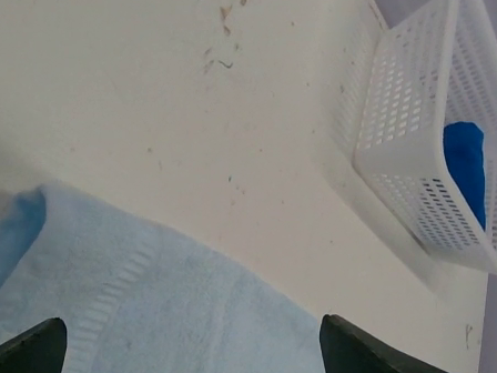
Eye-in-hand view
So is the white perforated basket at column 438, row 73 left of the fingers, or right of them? Right
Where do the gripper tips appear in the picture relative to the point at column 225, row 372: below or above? Above
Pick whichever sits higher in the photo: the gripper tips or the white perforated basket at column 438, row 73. The white perforated basket at column 438, row 73
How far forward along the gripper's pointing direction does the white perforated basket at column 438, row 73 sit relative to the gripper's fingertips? 30.7 centimetres
